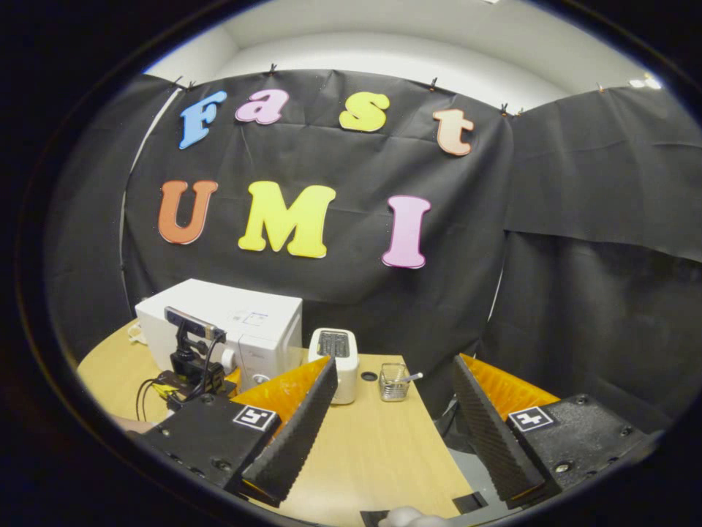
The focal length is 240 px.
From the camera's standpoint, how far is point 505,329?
79.8 cm

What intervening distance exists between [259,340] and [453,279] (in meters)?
0.787

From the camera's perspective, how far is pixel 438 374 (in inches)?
38.12

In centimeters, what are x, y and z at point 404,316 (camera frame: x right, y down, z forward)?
(21.5, 24.9, 92.3)

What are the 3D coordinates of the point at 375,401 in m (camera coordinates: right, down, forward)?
(0.051, 0.432, 0.541)

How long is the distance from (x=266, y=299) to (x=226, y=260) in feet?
1.246

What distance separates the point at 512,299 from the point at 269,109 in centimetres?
142.8

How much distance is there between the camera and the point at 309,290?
0.906 meters

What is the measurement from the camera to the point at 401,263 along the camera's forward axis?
895mm

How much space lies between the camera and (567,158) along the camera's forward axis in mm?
485

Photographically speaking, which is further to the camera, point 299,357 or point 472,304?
point 472,304

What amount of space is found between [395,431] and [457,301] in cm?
67.1

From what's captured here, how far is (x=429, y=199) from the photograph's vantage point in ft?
2.831

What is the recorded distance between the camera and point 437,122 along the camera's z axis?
826mm

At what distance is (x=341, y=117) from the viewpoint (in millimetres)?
828

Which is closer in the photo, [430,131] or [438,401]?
[430,131]

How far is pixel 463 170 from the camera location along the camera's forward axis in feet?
2.746

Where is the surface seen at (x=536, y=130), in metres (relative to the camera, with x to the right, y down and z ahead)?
(0.775, -0.693, 0.618)

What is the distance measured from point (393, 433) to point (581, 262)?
0.801 meters

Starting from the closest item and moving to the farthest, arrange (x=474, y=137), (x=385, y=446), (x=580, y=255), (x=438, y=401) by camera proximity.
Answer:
(x=385, y=446)
(x=580, y=255)
(x=474, y=137)
(x=438, y=401)

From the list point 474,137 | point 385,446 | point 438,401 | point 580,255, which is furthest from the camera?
point 438,401

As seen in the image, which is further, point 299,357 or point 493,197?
point 493,197

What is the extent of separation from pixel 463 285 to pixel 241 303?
0.842 m
